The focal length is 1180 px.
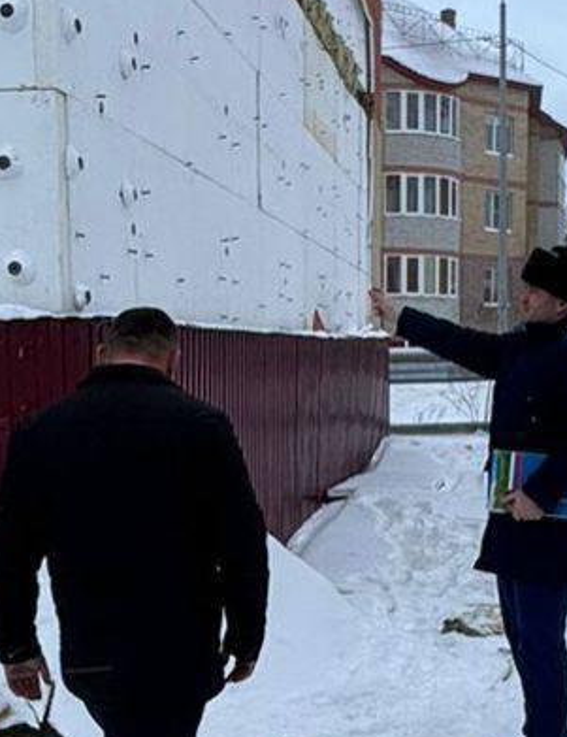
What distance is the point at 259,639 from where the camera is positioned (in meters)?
2.82

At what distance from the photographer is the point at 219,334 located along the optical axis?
6.84m

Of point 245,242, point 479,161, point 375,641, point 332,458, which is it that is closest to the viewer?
point 375,641

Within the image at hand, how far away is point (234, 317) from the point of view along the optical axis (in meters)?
8.51

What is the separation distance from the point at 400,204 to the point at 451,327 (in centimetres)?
3690

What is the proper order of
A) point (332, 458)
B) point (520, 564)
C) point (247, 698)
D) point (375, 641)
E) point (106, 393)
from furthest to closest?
point (332, 458)
point (375, 641)
point (247, 698)
point (520, 564)
point (106, 393)

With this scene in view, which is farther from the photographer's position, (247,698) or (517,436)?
(247,698)

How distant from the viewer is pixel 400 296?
40188 millimetres

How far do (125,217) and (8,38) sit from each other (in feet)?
3.70

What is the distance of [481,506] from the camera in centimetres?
1041

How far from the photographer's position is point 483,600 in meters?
7.27

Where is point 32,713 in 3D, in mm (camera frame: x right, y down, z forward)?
(-981, 1350, 4525)

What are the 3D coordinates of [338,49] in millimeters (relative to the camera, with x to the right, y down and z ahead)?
(621, -3660, 13970)

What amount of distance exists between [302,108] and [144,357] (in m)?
9.15

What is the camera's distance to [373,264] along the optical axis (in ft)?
61.8

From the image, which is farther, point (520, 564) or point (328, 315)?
point (328, 315)

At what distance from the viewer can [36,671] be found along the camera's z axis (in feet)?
9.61

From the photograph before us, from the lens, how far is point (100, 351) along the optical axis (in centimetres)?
298

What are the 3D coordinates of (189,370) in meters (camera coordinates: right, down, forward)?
(-0.49, 0.01, 6.17)

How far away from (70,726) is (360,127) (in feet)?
42.8

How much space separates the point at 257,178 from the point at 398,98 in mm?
32510

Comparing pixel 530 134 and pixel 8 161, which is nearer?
pixel 8 161

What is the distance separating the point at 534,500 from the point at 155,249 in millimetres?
3244
